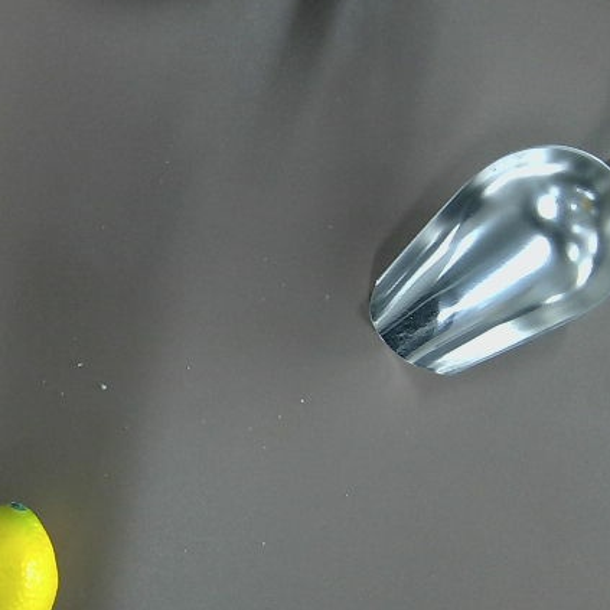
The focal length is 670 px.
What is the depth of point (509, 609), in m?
0.393
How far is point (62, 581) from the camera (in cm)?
39.0
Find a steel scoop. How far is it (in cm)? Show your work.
Pixel: (532, 244)
Endpoints: (491, 165), (566, 322)
Span in pixels = √((566 − 491)² + (322 − 165)²) = 174 px
Physical span ≈ 9.8 cm
Distance from the camera = focal length × physical span ÷ span in pixels = 670 × 9.8 ÷ 174 = 37.7 cm
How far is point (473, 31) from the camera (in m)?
0.404
